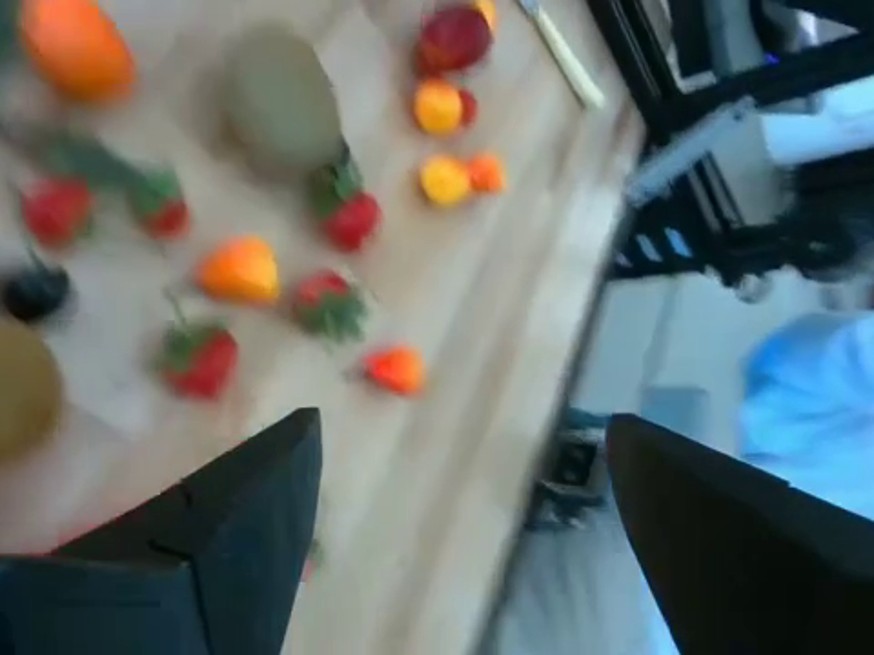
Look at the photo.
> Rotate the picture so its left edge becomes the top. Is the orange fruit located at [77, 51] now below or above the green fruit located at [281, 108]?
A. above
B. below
A
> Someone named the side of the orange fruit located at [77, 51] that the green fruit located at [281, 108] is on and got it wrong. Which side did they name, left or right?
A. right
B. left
B
